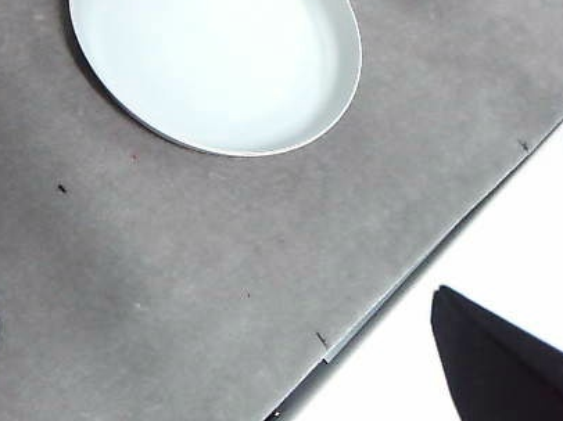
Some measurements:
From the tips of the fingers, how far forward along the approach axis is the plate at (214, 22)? 11.7 inches
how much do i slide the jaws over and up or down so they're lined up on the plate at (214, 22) 0.1 inches left, then 0.4 inches up
